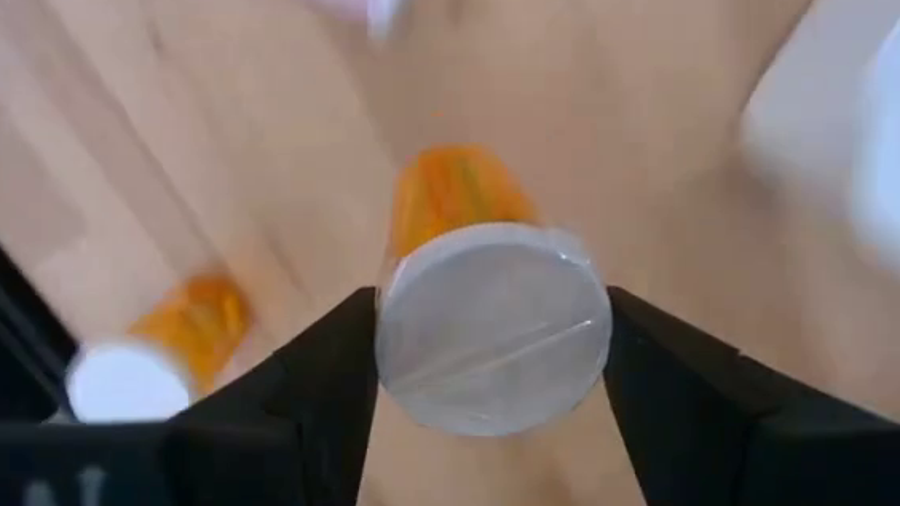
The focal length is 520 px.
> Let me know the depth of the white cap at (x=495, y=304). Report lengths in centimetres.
9.1
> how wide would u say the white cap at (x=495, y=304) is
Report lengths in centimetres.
4.3
